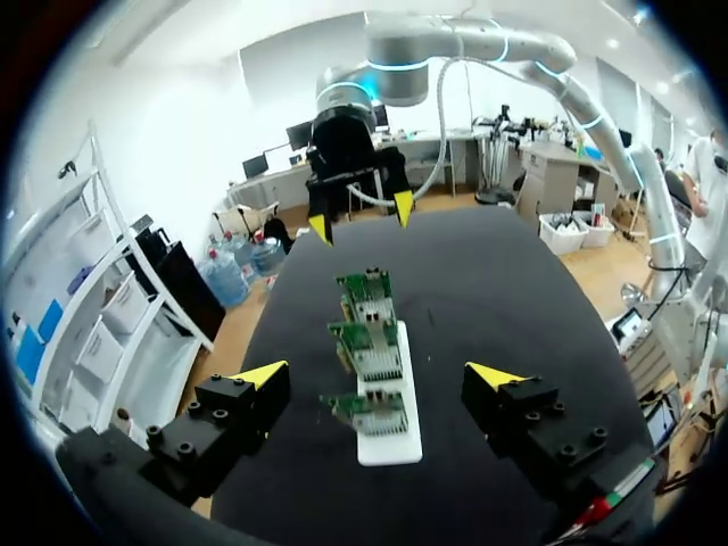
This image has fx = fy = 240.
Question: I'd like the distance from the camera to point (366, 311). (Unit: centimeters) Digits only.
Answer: 31.7

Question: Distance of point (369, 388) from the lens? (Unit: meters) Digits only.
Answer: 0.311

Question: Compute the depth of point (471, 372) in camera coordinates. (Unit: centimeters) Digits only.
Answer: 9.7

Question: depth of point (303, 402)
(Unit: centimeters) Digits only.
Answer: 31.3

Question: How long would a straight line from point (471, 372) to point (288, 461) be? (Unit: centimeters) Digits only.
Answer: 29.9

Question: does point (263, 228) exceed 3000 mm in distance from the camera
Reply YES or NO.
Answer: NO

